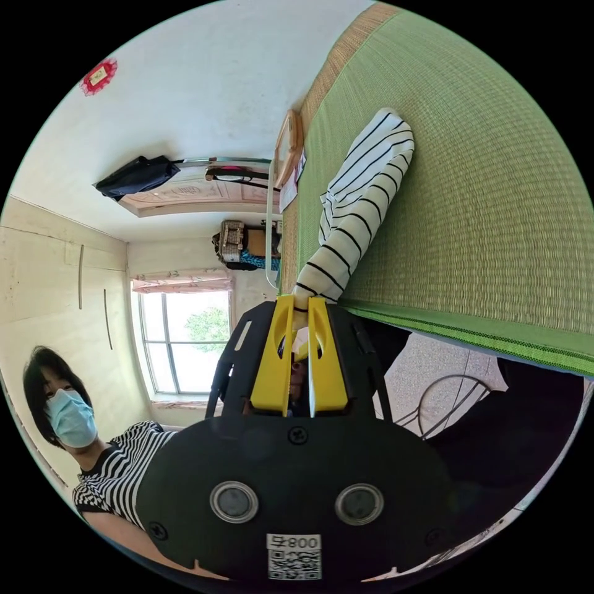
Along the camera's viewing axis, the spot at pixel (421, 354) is 683 mm out.
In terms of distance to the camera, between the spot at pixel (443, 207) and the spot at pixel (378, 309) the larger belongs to the spot at pixel (378, 309).
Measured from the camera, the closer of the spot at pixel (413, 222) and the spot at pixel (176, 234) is the spot at pixel (413, 222).
